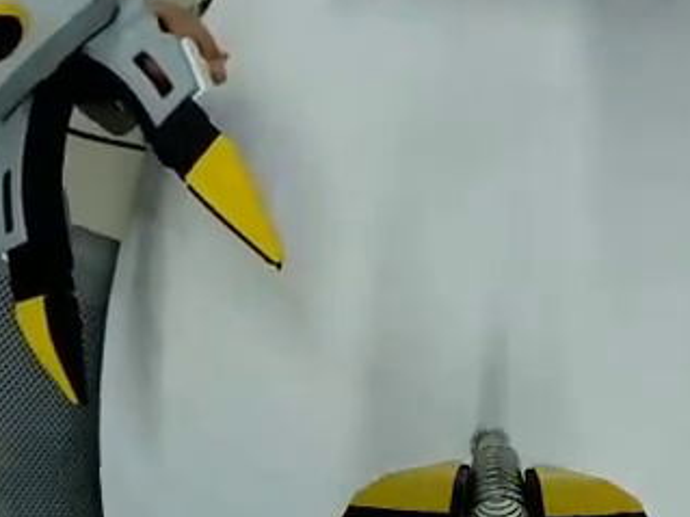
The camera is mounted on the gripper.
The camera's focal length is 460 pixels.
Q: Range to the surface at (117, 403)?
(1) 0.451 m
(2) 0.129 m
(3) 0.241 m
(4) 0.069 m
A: 3
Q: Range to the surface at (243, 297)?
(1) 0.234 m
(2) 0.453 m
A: 1
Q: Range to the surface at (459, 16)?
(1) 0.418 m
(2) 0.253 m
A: 2
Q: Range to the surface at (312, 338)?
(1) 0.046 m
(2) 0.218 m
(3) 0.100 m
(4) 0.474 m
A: 2
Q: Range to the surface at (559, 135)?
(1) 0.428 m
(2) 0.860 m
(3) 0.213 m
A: 3
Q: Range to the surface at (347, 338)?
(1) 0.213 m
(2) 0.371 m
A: 1
